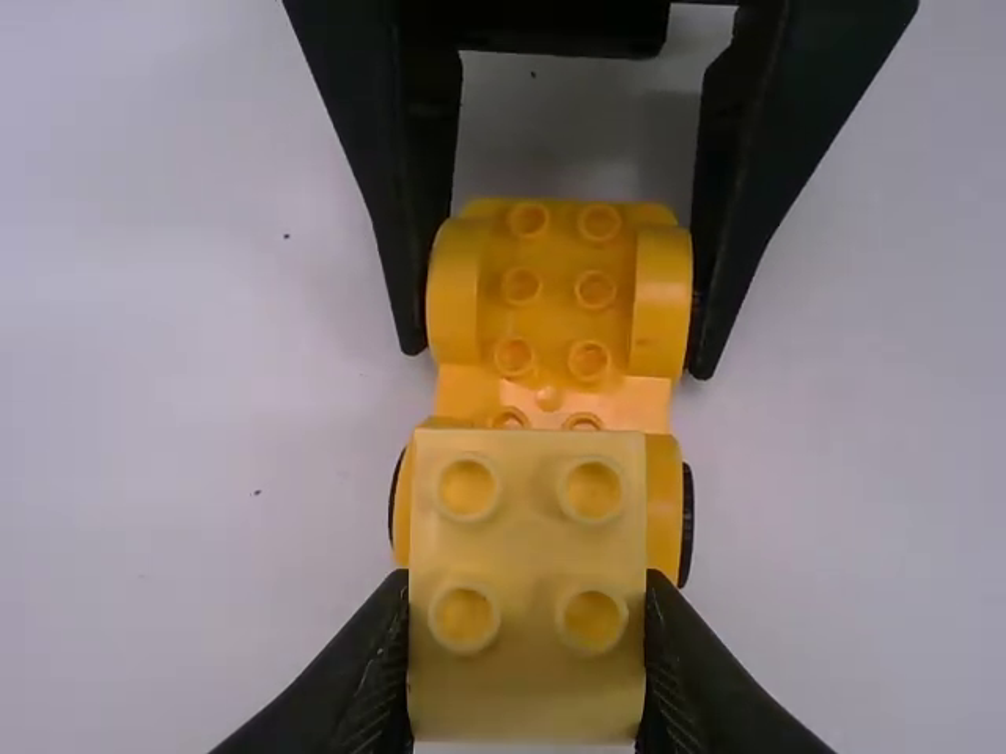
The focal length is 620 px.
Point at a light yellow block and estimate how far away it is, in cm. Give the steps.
Location: (528, 519)
Edges: (410, 584), (643, 587)
Size in the image = sqrt((643 - 410)^2 + (587 - 584)^2) = 233 px
True size ≈ 3.2 cm
Distance = focal length * true size / size in the image = 620 * 3.2 / 233 = 8.5 cm
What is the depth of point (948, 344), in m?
0.147
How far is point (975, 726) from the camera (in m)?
0.129
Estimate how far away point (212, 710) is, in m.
0.145
